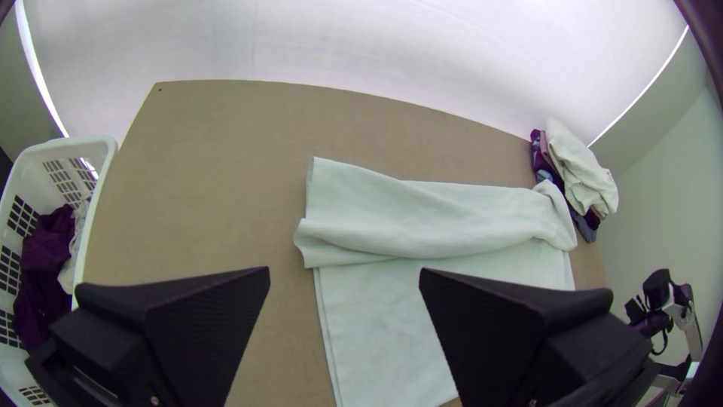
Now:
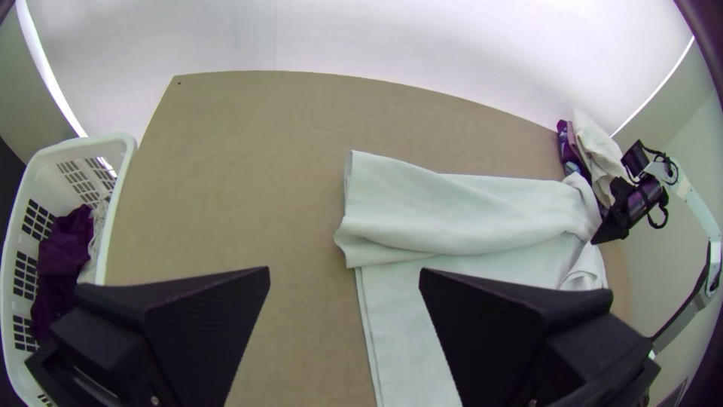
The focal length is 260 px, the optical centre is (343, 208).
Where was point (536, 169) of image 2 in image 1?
[506, 176]
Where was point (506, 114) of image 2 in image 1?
[477, 124]
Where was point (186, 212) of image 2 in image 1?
[160, 212]
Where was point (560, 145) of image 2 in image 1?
[533, 153]
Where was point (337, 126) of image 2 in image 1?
[303, 135]
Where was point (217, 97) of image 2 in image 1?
[194, 105]
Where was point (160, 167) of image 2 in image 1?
[138, 170]
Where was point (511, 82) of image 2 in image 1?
[483, 92]
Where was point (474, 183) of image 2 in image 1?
[437, 190]
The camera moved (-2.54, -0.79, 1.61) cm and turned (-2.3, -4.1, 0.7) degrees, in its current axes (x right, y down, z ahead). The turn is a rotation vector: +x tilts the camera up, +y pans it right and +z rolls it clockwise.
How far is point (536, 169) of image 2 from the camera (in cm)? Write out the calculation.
In image 1: (506, 176)
Lens distortion: too large to triangulate
Depth by eye ≈ 43.8 cm
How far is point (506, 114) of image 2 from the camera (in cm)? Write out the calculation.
In image 1: (477, 124)
Lens distortion: too large to triangulate
Depth by eye ≈ 49.4 cm
